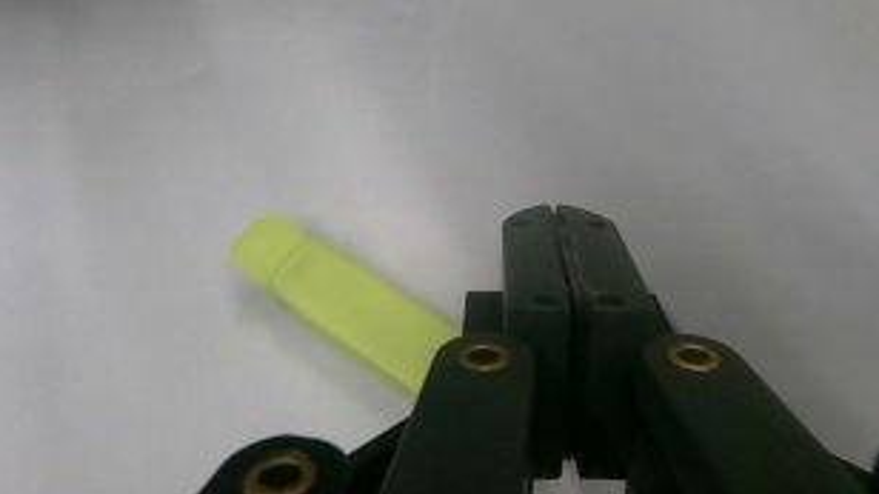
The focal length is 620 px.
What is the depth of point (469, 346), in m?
0.073
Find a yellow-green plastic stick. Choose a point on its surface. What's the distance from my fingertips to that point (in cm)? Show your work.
Where the fingertips would meet: pixel (553, 281), depth ~ 11.2 cm
Yellow-green plastic stick: pixel (341, 301), depth ~ 11.7 cm
Forward = object depth - fingertip depth = 11.7 - 11.2 = 0.5 cm
Right of the fingertips ~ -4.0 cm
Down from the fingertips ~ 0.4 cm
Distance = sqrt(forward**2 + right**2 + down**2) = sqrt(0.5**2 + (-4.0)**2 + 0.4**2) = 4.1 cm
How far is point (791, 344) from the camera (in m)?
0.111
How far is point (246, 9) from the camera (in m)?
0.169
